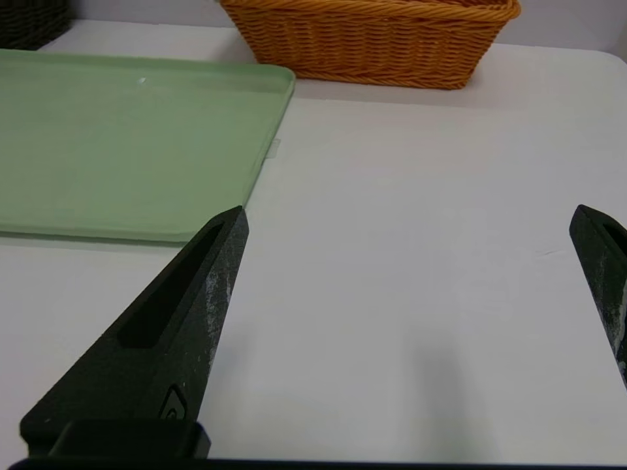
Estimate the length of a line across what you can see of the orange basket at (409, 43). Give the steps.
True span ≈ 24.0 cm
Opposite edges: (249, 44), (490, 44)
Span in pixels = 490 − 249 = 241 px
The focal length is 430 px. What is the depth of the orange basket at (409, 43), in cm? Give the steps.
Depth = focal length × true span / span in pixels = 430 × 24.0 / 241 = 42.8 cm
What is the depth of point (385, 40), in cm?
40.7
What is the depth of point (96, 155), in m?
0.329
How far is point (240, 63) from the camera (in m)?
0.448
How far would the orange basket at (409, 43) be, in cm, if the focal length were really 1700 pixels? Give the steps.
Depth = focal length × true span / span in pixels = 1700 × 24.0 / 241 = 169.3 cm
